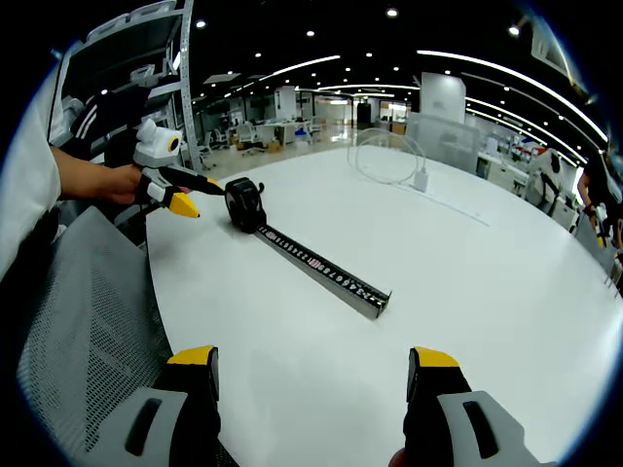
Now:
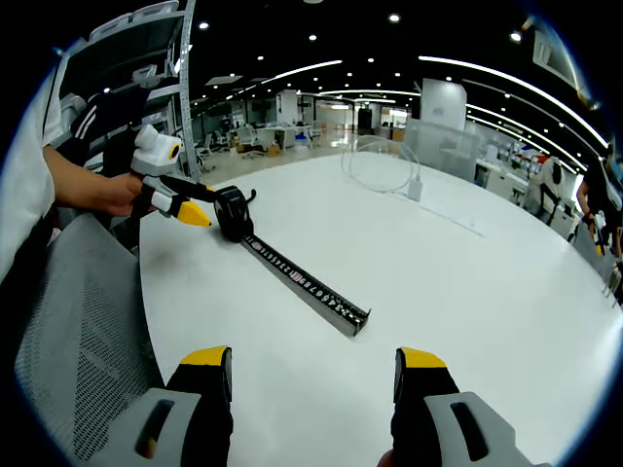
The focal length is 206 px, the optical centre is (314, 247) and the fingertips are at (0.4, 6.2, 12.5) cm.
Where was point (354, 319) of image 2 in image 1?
[376, 302]
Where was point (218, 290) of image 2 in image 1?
[231, 280]
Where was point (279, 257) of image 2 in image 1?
[296, 245]
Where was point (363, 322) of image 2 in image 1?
[385, 304]
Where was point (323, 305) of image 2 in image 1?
[344, 289]
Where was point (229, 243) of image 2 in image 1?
[242, 234]
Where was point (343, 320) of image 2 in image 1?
[365, 303]
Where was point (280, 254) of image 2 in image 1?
[297, 242]
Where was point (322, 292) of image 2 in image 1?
[342, 277]
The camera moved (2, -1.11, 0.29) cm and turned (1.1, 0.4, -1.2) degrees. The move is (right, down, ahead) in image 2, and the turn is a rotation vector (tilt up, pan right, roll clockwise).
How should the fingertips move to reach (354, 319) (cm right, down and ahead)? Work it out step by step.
Same point in image 1: (376, 302)
Lens distortion: small
Corrected for the turn = (376, 302) rotated by (-1.1, -0.4, 1.2) degrees = (374, 307)
Parallax in x = 374 - 354 = 20 px
Pixels from centre = 374 - 314 = 60 px
Depth = (focal length * move right - pixels from centre * move ahead) / parallax = (206 * 2 - 60 * 0.29) / 20 = (412 - 17.4) / 20 = 394.6 / 20 = 19.7 cm
Right of the camera: about 4.1 cm
Down from the camera: about 7.4 cm
From the fingertips = (right, down, depth) - fingertips = (4.1, 7.4, 19.7) - (0.4, 6.2, 12.5) = (3.7, 1.2, 7.2) cm
Would closing now pinch that exact spot? no
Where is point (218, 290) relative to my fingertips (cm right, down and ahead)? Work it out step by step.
Same point in image 1: (231, 280)
Lens distortion: too large to triangulate
Estimated depth: about 24.3 cm
Right of the camera: about -12.5 cm
Down from the camera: about 5.6 cm
From the fingertips = (right, down, depth) - fingertips = (-12.5, 5.6, 24.3) - (0.4, 6.2, 12.5) = (-12.9, -0.6, 11.8) cm
Would closing now pinch that exact spot? no
